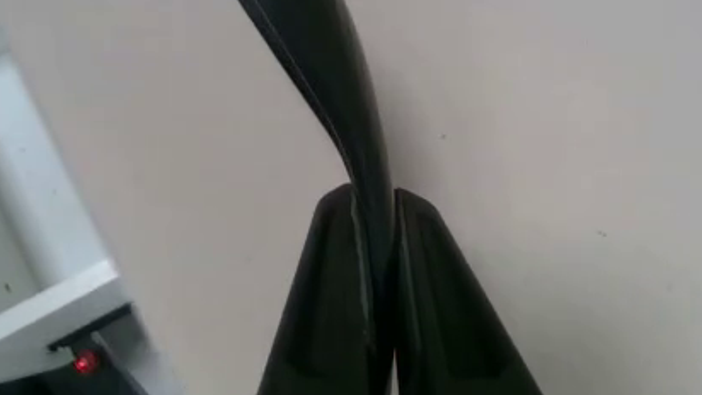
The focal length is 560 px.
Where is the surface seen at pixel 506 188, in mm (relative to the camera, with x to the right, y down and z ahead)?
(40, -2, 147)

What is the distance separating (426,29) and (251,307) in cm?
8.7

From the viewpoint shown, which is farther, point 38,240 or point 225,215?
point 38,240

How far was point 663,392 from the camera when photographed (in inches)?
5.58

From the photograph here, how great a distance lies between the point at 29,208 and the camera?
56.4cm

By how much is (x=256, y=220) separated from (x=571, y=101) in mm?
91

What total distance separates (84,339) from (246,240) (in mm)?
637

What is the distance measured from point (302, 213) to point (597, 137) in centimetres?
8.3

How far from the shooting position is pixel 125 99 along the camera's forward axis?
141 millimetres

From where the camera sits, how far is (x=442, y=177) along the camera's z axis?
145 millimetres

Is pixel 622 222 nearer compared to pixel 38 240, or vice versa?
pixel 622 222

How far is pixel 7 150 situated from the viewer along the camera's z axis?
57.2 cm

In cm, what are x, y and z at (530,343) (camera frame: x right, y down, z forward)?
(4.5, 3.6, 13.9)

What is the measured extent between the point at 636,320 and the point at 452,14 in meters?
0.095

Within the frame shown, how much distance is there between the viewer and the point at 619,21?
163 millimetres

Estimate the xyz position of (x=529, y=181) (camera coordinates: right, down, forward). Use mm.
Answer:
(47, -4, 148)

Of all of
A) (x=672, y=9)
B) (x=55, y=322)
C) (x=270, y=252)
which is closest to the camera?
(x=270, y=252)

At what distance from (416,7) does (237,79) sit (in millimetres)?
52

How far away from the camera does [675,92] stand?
0.161 meters

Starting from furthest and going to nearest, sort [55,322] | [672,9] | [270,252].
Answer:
[55,322], [672,9], [270,252]

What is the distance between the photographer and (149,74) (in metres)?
0.140

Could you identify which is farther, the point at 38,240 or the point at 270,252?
the point at 38,240

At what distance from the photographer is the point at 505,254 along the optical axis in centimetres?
14.3
